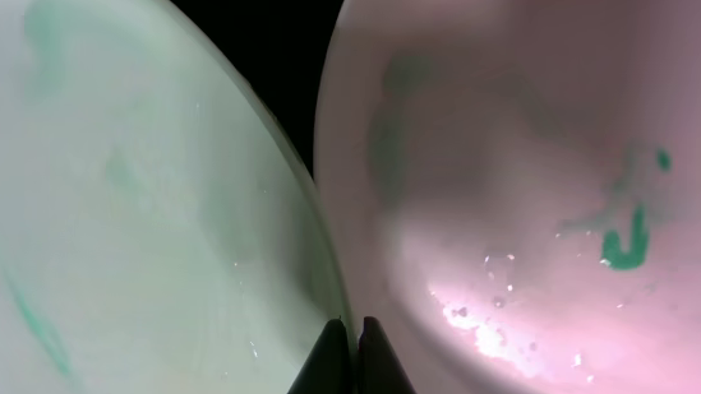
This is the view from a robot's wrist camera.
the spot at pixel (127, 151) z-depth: 11.2 cm
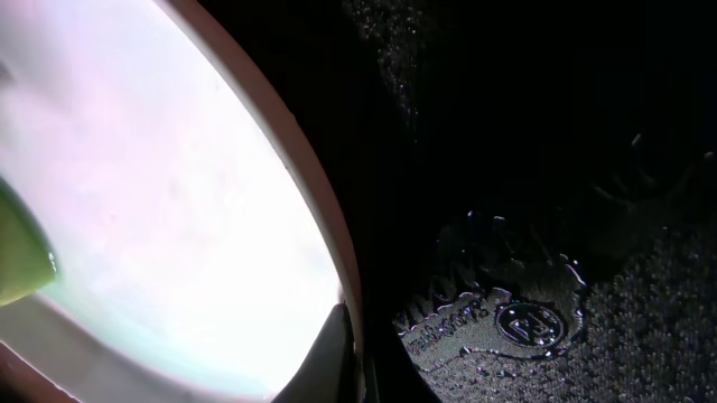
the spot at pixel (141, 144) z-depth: 10.0 cm
